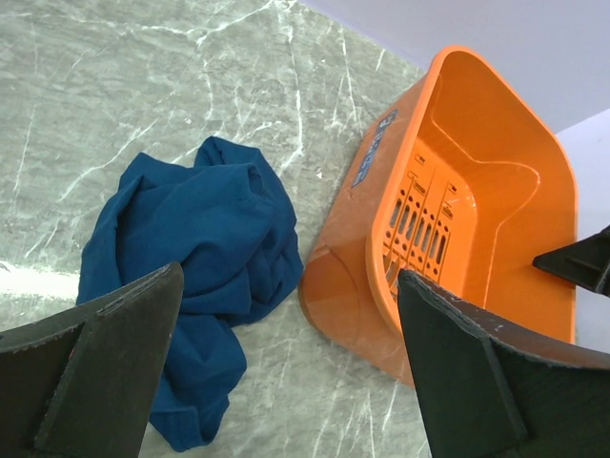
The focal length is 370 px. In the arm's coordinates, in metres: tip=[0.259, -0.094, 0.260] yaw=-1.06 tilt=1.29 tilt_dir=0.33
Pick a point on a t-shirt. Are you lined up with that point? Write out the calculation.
T-shirt: at (192, 248)
Going straight down, the gripper lands at: (160, 329)
Error right in the image: about -0.008 m (as if seen from straight overhead; perspective puts the point's pixel right of the landing spot)
Error up in the image: about 0.046 m
Image right, in the arm's axes = (cos(yaw), sin(yaw)) = (cos(-1.06), sin(-1.06)) = (0.489, -0.872)
Image up, in the arm's axes = (-sin(yaw), cos(yaw)) = (0.872, 0.489)
Move = error right * image right + error up * image up = -0.008 * (0.489, -0.872) + 0.046 * (0.872, 0.489) = (0.036, 0.029) m
Target = tip + move = (0.259, -0.094) + (0.036, 0.029) = (0.295, -0.065) m
Length of the move = sqrt(0.036^2 + 0.029^2) = 0.046 m
Lined up (within 0.02 m)? 0.046 >= 0.02, so no
